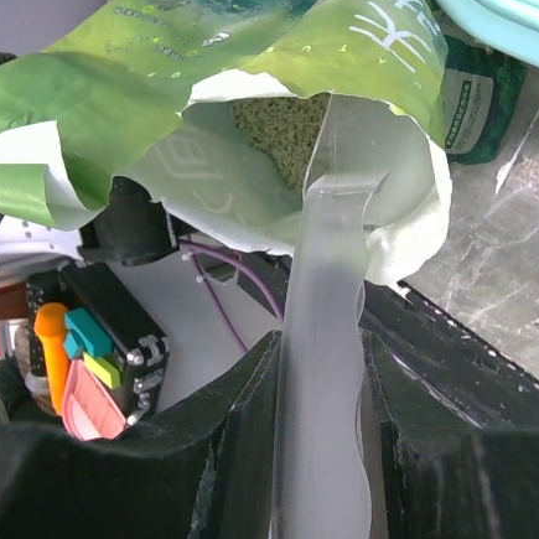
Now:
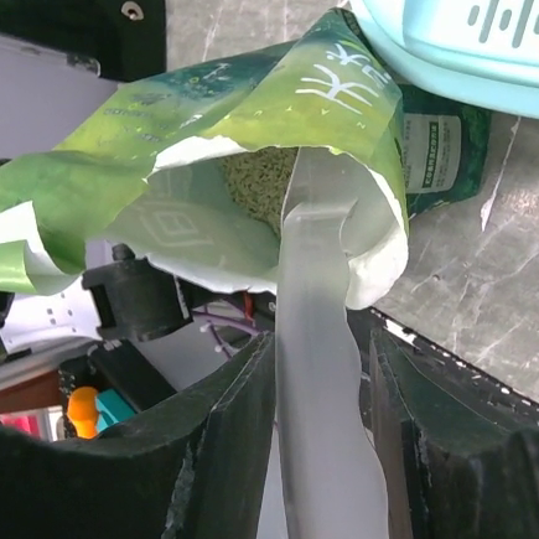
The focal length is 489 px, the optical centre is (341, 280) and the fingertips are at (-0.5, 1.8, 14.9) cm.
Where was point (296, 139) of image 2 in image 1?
[352, 87]
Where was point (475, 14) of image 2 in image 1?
out of view
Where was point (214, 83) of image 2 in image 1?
out of view
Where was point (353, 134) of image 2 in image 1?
[410, 93]
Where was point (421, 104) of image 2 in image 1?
[459, 60]
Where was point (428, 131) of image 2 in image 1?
[460, 90]
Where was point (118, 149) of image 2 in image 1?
[132, 60]
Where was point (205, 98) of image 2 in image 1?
[229, 13]
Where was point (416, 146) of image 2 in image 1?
[448, 103]
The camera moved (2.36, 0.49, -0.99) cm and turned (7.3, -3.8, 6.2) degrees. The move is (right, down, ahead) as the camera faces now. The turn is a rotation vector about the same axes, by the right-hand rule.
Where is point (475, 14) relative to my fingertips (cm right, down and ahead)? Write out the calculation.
In image 1: out of view, so can't triangulate
Estimated depth ≈ 19.9 cm
Right of the camera ≈ 5.5 cm
Down from the camera ≈ -11.0 cm
Offset = (right, down, depth) − fingertips = (5.5, -11.0, 19.9) − (-0.5, 1.8, 14.9) = (6.0, -12.8, 5.0) cm
Would closing now pinch that exact spot? no
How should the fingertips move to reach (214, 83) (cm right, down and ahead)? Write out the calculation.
In image 1: out of view, so can't triangulate
Estimated depth ≈ 25.3 cm
Right of the camera = (x − centre x) × depth / focal length = (214 − 341) × 25.3 / 489 = -6.6 cm
Down from the camera = (y − centre y) × depth / focal length = (83 − 280) × 25.3 / 489 = -10.2 cm
Offset = (right, down, depth) − fingertips = (-6.6, -10.2, 25.3) − (-0.5, 1.8, 14.9) = (-6.1, -12.0, 10.4) cm
Would closing now pinch that exact spot? no
